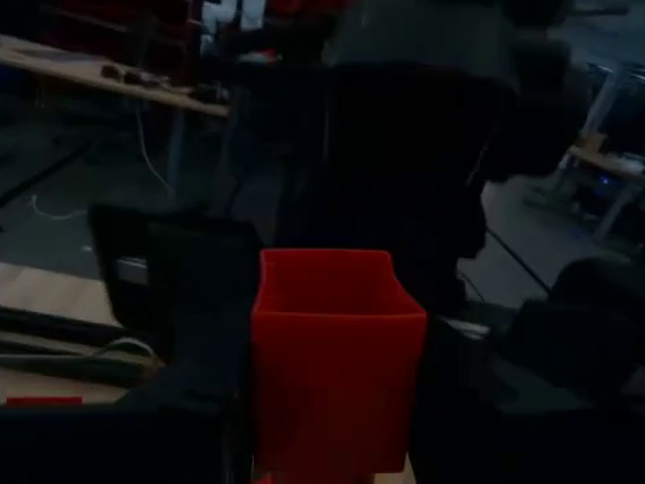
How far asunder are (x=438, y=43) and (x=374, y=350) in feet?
0.26

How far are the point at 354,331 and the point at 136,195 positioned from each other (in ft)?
9.81

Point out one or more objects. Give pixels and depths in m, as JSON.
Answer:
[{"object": "red block", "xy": [333, 363], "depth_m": 0.080}]

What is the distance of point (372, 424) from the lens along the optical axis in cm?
8.4

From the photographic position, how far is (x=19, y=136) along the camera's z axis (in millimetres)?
3112

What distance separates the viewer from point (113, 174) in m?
3.01

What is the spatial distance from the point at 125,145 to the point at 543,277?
3.33 meters

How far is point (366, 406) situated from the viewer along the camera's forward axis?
8.3 cm

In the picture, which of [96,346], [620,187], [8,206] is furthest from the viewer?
[620,187]

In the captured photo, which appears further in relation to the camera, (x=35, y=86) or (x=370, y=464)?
(x=35, y=86)

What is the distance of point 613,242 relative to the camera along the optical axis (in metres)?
4.15

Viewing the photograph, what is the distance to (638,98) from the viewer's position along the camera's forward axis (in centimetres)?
436.9

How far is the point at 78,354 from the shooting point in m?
0.47

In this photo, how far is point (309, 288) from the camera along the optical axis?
0.336 ft

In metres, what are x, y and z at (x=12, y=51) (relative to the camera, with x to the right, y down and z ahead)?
(-1.687, -1.037, 2.232)

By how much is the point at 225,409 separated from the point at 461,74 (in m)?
0.10

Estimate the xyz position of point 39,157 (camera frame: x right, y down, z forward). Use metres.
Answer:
(-1.978, -0.588, 2.883)

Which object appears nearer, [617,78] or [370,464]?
[370,464]
